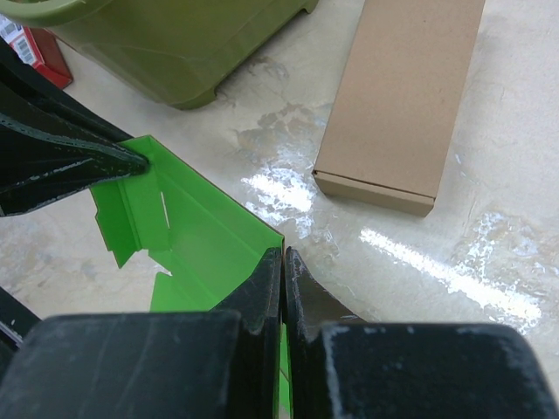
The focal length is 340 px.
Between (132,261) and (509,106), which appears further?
(132,261)

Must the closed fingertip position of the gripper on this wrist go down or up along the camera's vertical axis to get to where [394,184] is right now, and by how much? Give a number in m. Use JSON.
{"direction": "up", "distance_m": 0.040}

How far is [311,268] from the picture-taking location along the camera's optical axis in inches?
11.89

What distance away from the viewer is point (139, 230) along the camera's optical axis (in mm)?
251

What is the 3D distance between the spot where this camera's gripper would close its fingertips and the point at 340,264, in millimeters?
157

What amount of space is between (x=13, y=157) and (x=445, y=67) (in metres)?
0.280

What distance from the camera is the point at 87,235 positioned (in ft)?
1.201

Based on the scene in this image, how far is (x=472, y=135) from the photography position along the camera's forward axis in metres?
0.292

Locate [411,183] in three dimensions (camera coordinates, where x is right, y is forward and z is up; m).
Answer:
(0.090, 0.245, 0.022)

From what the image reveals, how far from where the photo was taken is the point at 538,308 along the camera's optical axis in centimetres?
25.5

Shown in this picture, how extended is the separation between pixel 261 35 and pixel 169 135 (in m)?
0.139

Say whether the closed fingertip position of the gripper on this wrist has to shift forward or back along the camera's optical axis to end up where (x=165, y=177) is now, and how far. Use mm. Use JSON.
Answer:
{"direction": "forward", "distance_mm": 72}

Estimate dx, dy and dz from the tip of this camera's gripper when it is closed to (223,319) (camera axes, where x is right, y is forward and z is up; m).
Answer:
(-0.005, -0.114, 0.007)

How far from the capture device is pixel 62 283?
362 mm

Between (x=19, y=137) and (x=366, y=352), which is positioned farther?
(x=19, y=137)

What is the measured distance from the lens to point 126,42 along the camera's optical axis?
0.801 ft

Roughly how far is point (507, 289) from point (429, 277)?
57mm

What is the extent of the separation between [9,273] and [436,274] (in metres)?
0.446

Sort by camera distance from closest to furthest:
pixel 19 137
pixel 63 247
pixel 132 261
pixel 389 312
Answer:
pixel 19 137
pixel 389 312
pixel 132 261
pixel 63 247

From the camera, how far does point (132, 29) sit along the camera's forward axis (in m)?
0.235

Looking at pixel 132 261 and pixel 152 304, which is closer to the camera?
pixel 152 304

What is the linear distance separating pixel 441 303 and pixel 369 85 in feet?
0.594

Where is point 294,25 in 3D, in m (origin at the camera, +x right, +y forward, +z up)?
(0.009, 0.356, 0.198)

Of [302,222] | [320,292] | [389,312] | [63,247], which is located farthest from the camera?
[63,247]

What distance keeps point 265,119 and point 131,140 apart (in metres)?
0.164

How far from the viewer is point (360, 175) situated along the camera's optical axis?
255 millimetres

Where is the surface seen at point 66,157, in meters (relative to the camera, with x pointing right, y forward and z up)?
(-0.117, 0.181, 0.031)
